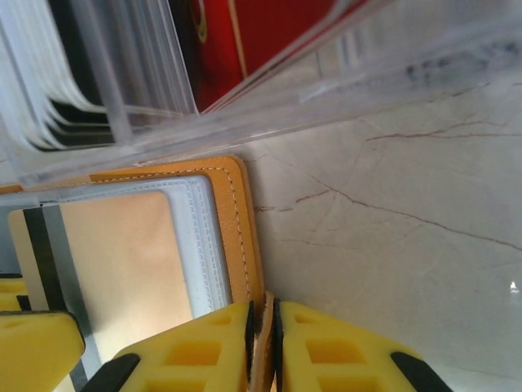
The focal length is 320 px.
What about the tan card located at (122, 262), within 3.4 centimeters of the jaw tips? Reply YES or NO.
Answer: NO
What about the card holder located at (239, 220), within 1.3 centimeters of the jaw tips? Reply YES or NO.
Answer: NO
